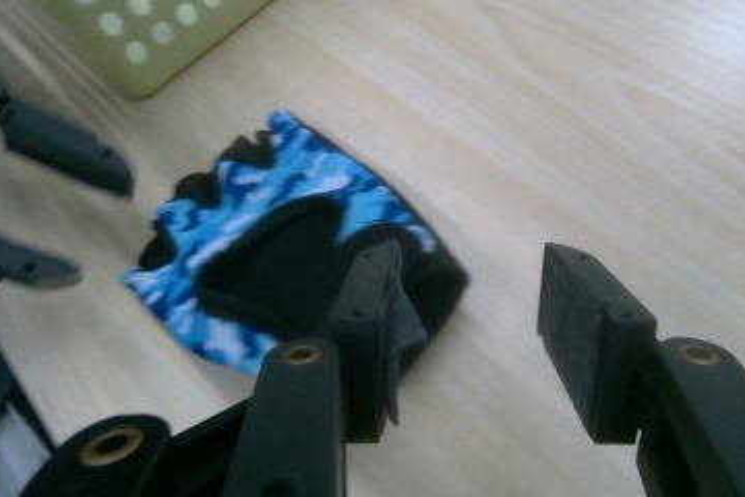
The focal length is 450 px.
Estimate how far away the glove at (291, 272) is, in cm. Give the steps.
Actual size ≈ 8.3 cm
Opposite edges: (207, 357), (381, 183)
Size in pixels = √((381 - 207)² + (357 - 183)²) = 246 px
Depth = focal length · actual size / size in pixels = 450 · 8.3 / 246 = 15.2 cm
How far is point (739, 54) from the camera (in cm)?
19.8
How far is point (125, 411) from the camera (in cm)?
16.5
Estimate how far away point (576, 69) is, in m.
0.205
